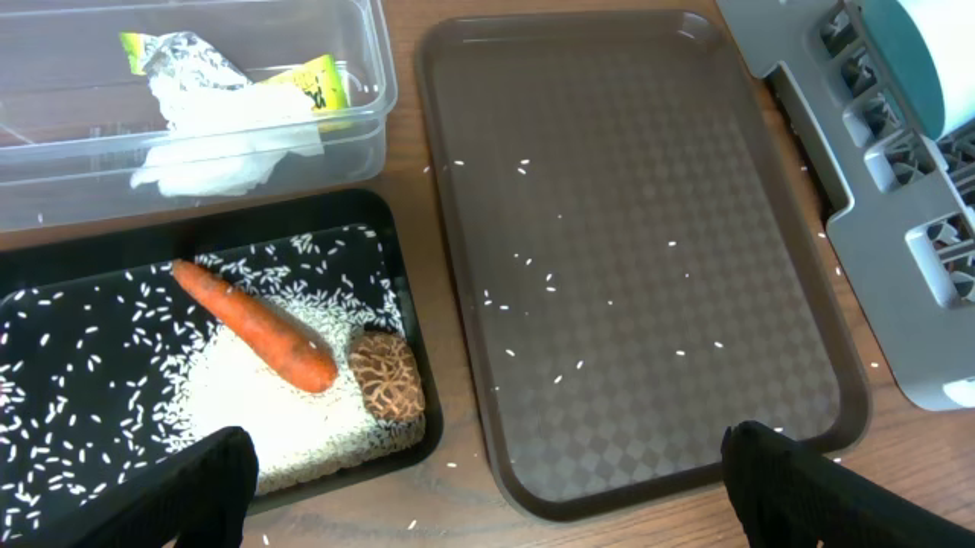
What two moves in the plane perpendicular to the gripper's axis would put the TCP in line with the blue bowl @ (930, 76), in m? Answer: right: 0.284 / up: 0.048
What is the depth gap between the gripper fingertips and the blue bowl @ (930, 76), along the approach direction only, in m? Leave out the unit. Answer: 0.271
